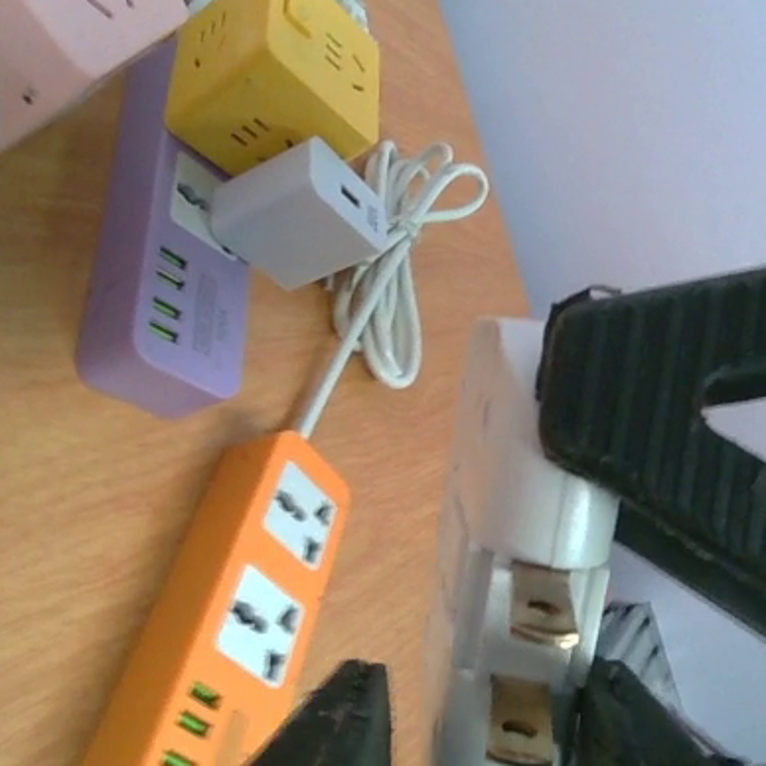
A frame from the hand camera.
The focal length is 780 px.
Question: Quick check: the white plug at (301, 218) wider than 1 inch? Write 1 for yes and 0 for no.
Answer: 1

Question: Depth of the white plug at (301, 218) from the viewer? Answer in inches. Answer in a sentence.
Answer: From the viewpoint of this photo, the white plug at (301, 218) is 11.7 inches away.

